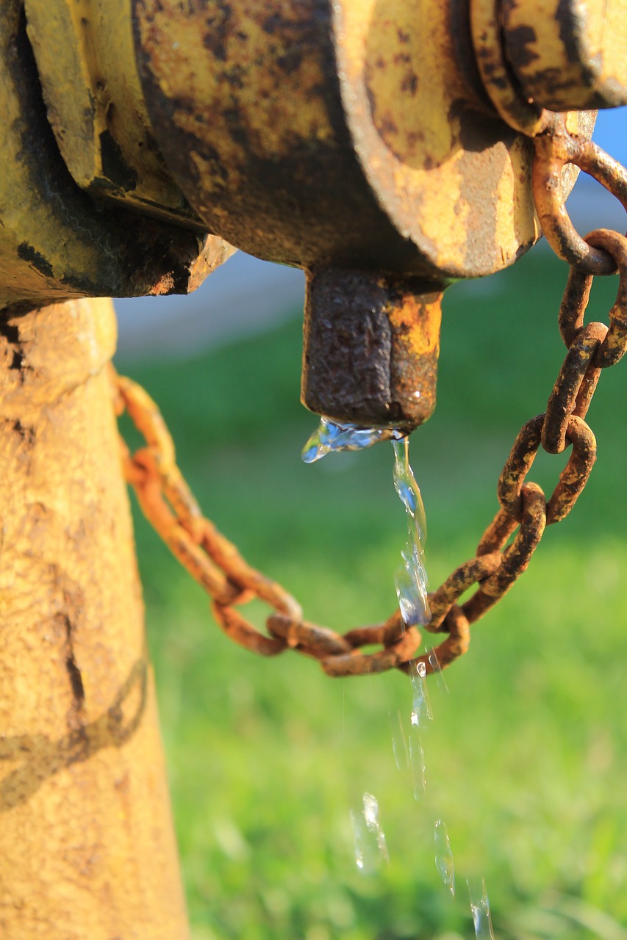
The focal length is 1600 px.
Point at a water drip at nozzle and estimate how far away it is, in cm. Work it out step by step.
Position in the image: (344, 439)
Opposite edges: (302, 449), (401, 432)
Span in pixels = sqrt((401 - 302)^2 + (449 - 432)^2) = 100 px
Real span: about 2.9 cm
Distance = focal length * real span / span in pixels = 1600 * 2.9 / 100 = 46.4 cm
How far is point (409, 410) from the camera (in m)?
0.44
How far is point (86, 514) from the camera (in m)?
0.54
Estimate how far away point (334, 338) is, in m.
0.44
